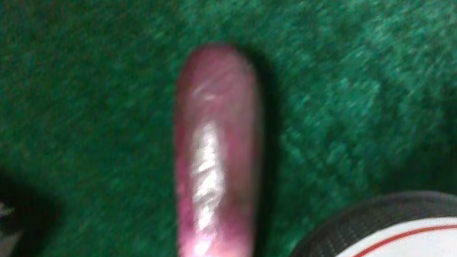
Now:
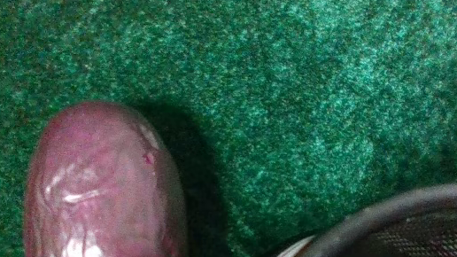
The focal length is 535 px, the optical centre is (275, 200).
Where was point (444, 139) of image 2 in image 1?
[425, 84]
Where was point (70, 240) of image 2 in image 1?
[208, 121]
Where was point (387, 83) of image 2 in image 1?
[391, 44]
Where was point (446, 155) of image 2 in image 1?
[425, 95]
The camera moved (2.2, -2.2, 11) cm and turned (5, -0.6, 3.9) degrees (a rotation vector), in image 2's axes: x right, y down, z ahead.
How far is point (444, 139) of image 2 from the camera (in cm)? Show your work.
Match in image 1: (425, 84)
Lens distortion: small
Without the rotation = (425, 84) rotated by (-5, 0.6, -3.9) degrees = (422, 122)
Parallax in x = 422 - 444 = -22 px
Pixels from centre = 422 - 275 = 147 px
Depth = (focal length × move right - pixels from centre × move ahead) / parallax = (535 × 2.2 - 147 × 11) / (-22) = (1177 - 1617) / (-22) = -440 / (-22) = 20.0 cm
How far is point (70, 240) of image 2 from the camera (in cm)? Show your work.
Match in image 1: (208, 121)
Lens distortion: small
Without the rotation = (208, 121) rotated by (-5, 0.6, -3.9) degrees = (211, 173)
Parallax in x = 211 - 70 = 141 px
Pixels from centre = 211 - 275 = -64 px
Depth = (focal length × move right - pixels from centre × move ahead) / parallax = (535 × 2.2 - (-64) × 11) / 141 = (1177 - (-704)) / 141 = 1881 / 141 = 13.3 cm
